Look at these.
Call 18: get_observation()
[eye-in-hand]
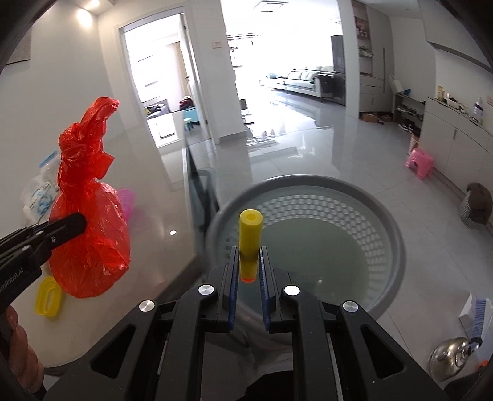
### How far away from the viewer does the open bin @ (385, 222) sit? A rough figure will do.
20 cm

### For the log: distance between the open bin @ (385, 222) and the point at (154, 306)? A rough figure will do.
26 cm

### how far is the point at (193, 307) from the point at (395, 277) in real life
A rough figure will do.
19 cm

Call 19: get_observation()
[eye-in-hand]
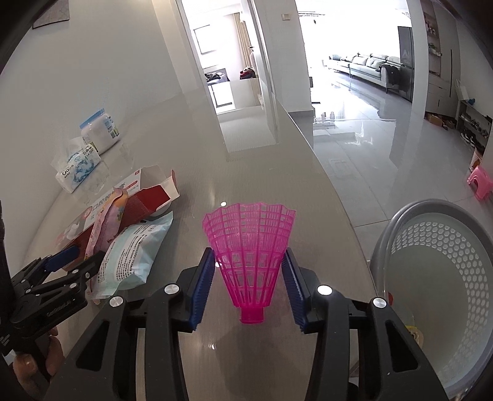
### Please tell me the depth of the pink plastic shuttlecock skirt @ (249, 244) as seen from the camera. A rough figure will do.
10 cm

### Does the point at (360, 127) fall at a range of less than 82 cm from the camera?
nope

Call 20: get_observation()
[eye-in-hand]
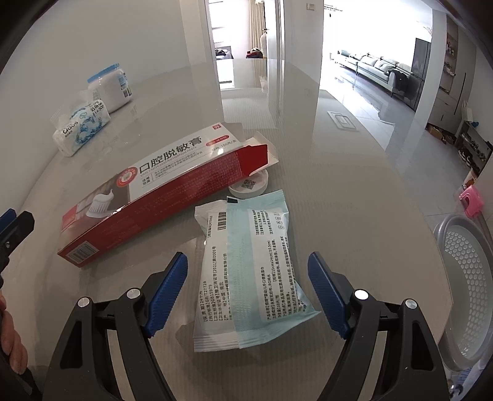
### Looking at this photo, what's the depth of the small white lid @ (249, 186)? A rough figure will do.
17 cm

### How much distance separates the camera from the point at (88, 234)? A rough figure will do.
12 cm

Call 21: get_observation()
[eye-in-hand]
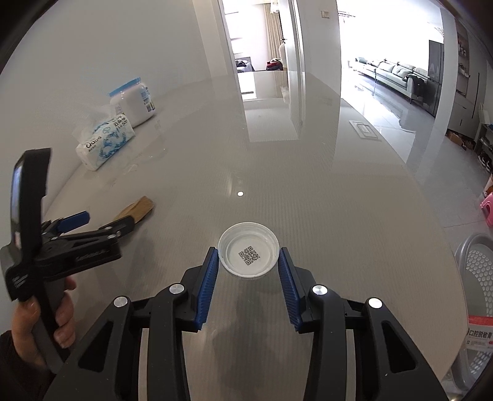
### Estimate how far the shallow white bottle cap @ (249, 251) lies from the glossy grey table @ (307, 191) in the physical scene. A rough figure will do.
11 cm

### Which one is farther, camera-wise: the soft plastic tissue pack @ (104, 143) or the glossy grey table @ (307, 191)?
the soft plastic tissue pack

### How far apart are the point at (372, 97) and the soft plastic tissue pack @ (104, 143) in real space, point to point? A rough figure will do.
397 cm

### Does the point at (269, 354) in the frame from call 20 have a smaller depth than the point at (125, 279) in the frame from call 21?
yep

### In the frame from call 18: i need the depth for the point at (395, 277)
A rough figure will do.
14 cm

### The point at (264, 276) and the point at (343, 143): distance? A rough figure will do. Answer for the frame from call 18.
241 cm

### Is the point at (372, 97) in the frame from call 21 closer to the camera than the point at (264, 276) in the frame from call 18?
nope

